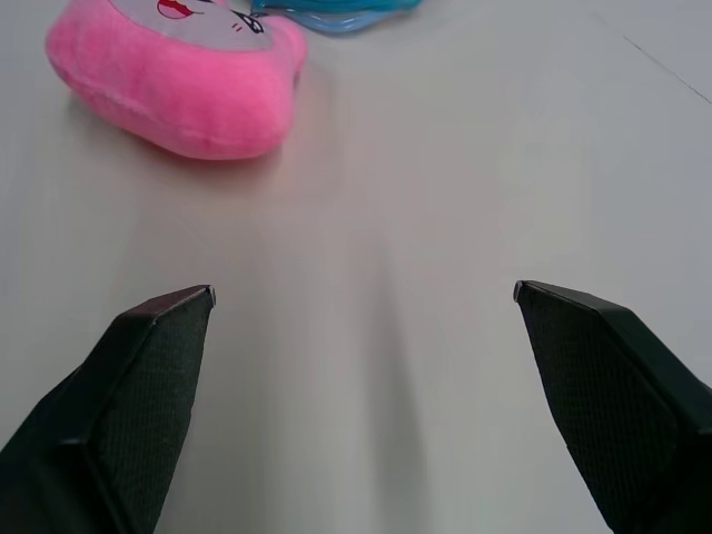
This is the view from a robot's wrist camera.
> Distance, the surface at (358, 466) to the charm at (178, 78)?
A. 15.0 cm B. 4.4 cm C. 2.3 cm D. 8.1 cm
A
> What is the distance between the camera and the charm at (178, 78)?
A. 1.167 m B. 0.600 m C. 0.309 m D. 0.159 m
D
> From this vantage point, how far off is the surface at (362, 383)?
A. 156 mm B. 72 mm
A
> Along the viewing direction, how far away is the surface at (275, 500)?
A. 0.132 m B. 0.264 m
A
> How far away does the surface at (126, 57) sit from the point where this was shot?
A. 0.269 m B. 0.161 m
B
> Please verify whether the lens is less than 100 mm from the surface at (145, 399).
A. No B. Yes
B
